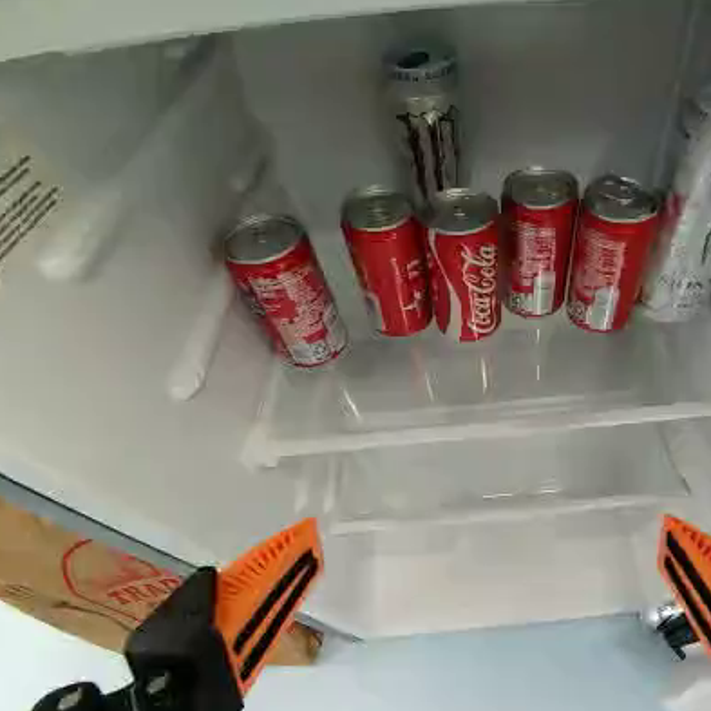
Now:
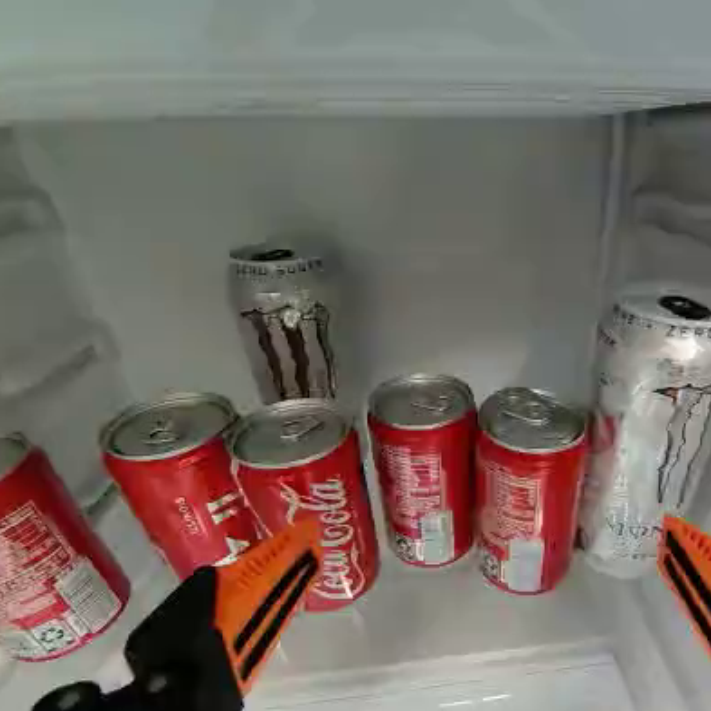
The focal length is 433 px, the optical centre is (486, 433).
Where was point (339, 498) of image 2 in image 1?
[491, 258]
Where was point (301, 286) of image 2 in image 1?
[441, 90]
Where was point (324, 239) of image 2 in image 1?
[441, 34]
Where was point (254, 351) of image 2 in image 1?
[397, 147]
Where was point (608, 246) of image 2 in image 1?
[694, 30]
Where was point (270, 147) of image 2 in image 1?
out of view
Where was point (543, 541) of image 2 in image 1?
[619, 291]
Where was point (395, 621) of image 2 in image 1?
[490, 374]
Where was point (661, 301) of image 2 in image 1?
out of view
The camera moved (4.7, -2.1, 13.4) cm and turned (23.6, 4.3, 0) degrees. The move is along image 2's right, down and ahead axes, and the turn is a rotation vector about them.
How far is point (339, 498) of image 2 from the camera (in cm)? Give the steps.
Match in image 1: (491, 258)
Lens distortion: small
With the camera's turn undone = (491, 258) rotated by (-23.6, -4.3, 0) degrees = (459, 445)
Shift in x = 459 − 339 = 120 px
Pixels from centre = 459 − 486 = -27 px
Depth = (focal length × move right − pixels from centre × move ahead) / shift = (433 × 4.7 − (-27) × 13.4) / 120 = (2035.1 − (-361.8)) / 120 = 2396.9 / 120 = 20.0 cm
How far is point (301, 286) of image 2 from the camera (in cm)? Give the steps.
Match in image 1: (441, 90)
Lens distortion: small
With the camera's turn undone = (441, 90) rotated by (-23.6, -4.3, 0) degrees = (419, 317)
Shift in x = 419 − 301 = 118 px
Pixels from centre = 419 − 486 = -67 px
Depth = (focal length × move right − pixels from centre × move ahead) / shift = (433 × 4.7 − (-67) × 13.4) / 118 = (2035.1 − (-897.8)) / 118 = 2932.9 / 118 = 24.9 cm
